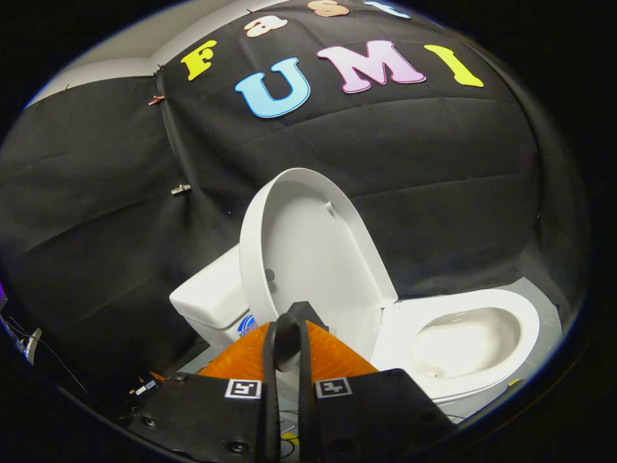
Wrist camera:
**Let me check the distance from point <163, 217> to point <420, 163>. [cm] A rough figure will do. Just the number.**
121

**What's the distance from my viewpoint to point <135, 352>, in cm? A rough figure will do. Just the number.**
65

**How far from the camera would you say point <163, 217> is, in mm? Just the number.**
924

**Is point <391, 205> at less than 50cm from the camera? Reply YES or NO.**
NO

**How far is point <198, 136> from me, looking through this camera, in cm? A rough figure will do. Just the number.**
88

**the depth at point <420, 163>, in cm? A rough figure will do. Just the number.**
65

